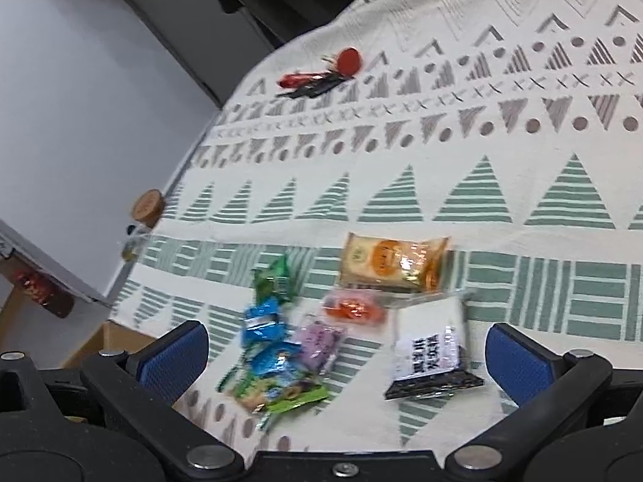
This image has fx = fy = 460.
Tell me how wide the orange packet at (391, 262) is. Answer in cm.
4.2 cm

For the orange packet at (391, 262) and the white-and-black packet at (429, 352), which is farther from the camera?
the orange packet

